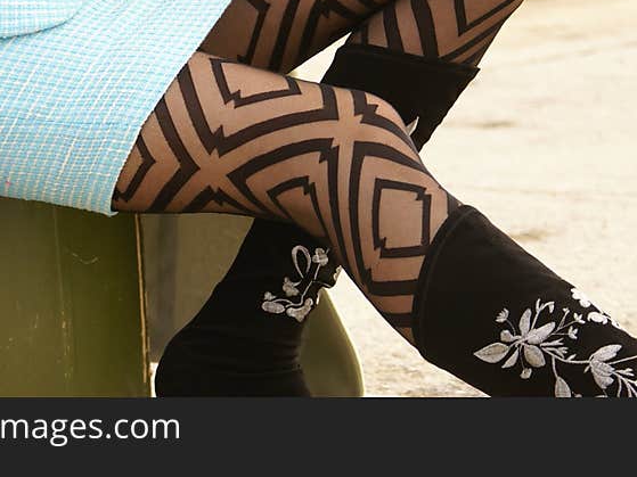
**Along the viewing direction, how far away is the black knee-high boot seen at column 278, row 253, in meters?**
roughly 1.75 m

